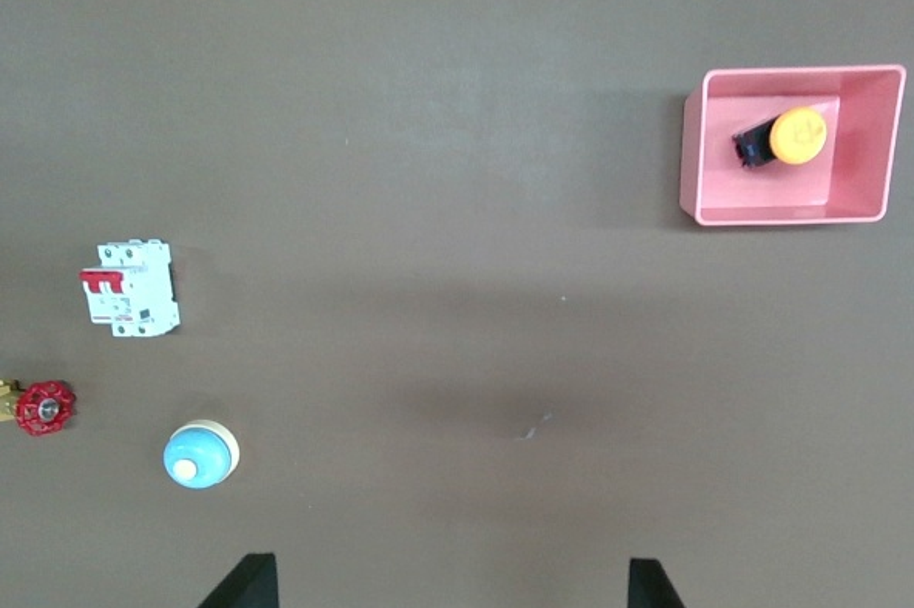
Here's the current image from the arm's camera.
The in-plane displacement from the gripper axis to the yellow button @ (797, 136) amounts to 9.0 inches right and 7.3 inches up.
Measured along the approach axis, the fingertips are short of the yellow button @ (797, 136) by 11.1 inches.
